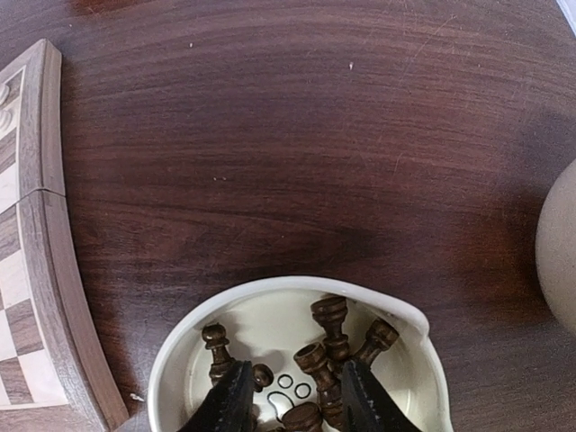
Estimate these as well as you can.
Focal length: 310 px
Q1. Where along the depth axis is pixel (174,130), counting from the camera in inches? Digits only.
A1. 6.5

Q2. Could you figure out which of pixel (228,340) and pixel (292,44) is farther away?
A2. pixel (292,44)

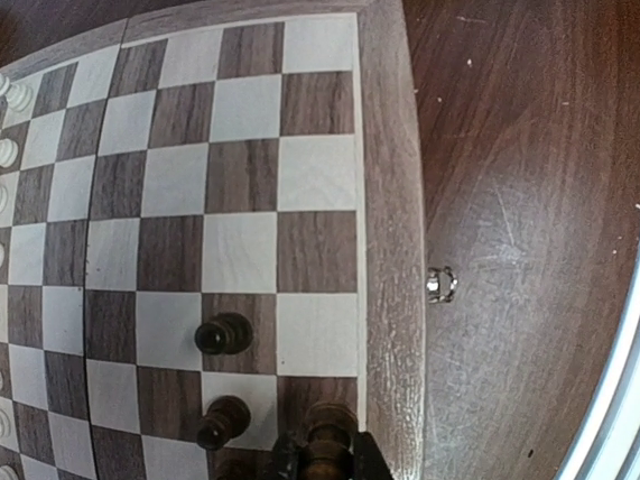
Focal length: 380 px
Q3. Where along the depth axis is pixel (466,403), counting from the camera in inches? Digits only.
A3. 5.7

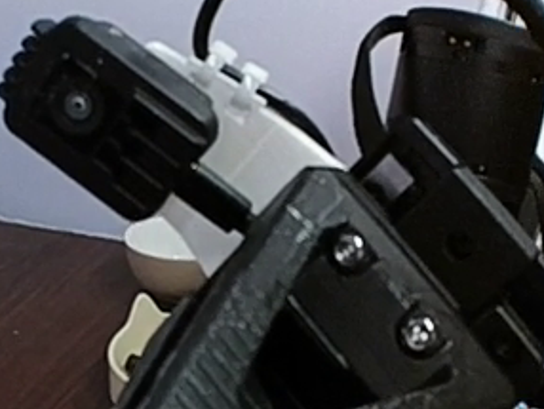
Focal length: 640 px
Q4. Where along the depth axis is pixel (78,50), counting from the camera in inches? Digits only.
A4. 5.9

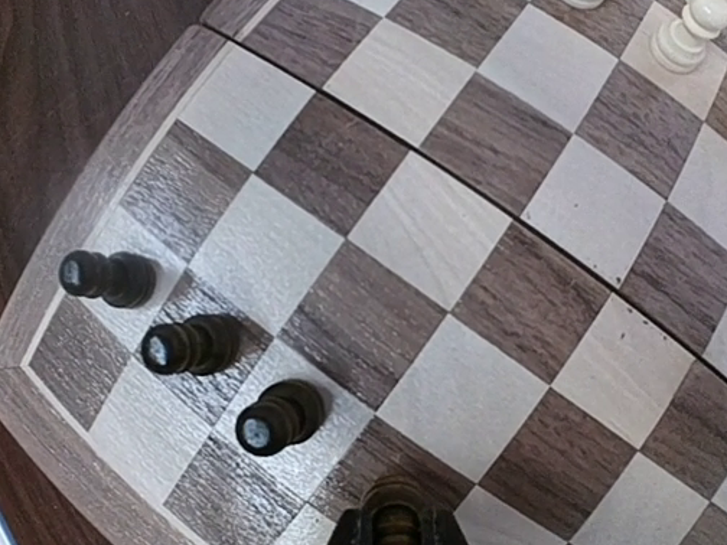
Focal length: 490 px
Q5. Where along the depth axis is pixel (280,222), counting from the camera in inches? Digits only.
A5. 4.8

